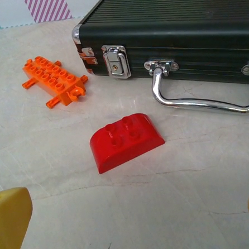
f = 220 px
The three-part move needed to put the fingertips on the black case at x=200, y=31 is 5.5 centimeters to the right, 5.4 centimeters up and 13.8 centimeters forward.
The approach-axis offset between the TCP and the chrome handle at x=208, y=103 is 12.1 centimeters.
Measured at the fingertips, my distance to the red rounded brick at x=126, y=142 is 9.4 centimeters.
